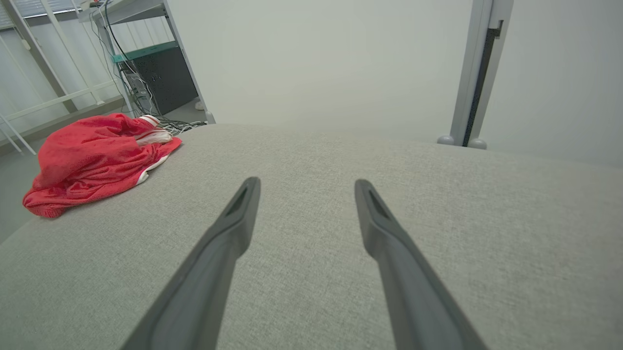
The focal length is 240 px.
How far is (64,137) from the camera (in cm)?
33.6

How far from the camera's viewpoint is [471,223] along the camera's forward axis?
0.22 metres

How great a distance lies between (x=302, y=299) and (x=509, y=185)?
0.26 m

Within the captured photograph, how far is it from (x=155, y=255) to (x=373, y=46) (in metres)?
0.62

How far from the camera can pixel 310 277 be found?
0.20 meters

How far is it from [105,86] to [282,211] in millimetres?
3373

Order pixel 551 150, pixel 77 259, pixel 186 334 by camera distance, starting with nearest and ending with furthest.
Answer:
pixel 186 334 < pixel 77 259 < pixel 551 150

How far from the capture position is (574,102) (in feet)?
1.47

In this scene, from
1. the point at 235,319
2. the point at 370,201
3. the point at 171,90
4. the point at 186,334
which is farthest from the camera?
the point at 171,90

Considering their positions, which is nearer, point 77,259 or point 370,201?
point 370,201

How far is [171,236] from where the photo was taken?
26.6 cm

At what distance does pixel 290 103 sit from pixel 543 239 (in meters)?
0.74

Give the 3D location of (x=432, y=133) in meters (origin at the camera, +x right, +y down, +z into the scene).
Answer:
(0.325, -0.102, 0.625)

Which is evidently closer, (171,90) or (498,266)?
(498,266)

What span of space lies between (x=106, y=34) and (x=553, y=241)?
7.326ft

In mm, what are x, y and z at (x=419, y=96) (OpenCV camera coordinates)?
(275, -193, 595)

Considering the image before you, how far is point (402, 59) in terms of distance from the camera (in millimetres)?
571

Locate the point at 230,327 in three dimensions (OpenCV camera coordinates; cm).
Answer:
(-6.0, 11.9, 17.9)

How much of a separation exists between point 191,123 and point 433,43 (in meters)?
1.69

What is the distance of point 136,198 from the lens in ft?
1.14

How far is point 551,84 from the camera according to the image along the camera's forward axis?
1.488ft

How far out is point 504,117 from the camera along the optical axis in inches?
20.70

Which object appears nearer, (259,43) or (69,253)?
(69,253)
